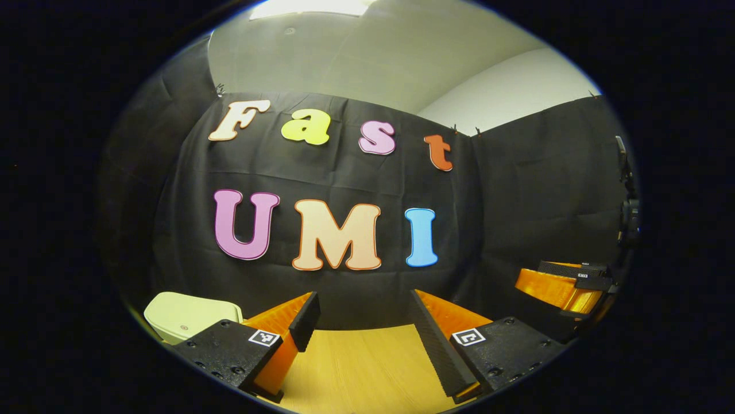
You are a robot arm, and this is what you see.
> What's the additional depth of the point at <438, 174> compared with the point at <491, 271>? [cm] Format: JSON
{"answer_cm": 18.6}
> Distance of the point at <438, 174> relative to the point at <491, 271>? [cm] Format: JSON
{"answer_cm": 61.1}
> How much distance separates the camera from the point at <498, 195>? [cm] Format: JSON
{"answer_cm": 78.4}
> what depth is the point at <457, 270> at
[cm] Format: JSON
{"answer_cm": 73.6}
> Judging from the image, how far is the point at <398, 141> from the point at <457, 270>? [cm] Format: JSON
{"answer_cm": 76.4}
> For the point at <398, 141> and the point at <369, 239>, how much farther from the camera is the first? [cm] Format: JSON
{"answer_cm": 15.4}
